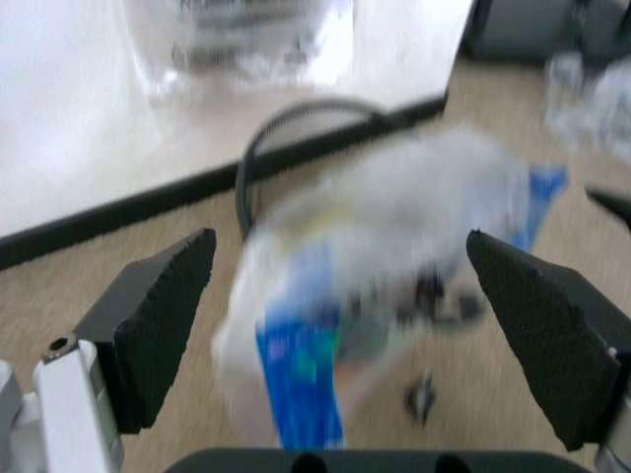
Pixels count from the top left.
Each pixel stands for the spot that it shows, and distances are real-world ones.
Q: Could you work out the distance between pixel (119, 241) and pixel (136, 252)?
A: 40 millimetres
Q: Could you work out the distance between pixel (76, 145) and pixel (97, 80)?
A: 90 millimetres
Q: Could you work out the distance between pixel (380, 36) and pixel (352, 122)?
A: 146 millimetres
Q: How far away does pixel (352, 122) sit from the point where this was shot?
A: 733 millimetres
Q: Camera-to-pixel (172, 125) range?
A: 541 millimetres
Q: depth from camera for pixel (136, 252)
A: 584 millimetres
Q: Identify the one closer to the camera: pixel (380, 36) or pixel (76, 145).
A: pixel (76, 145)
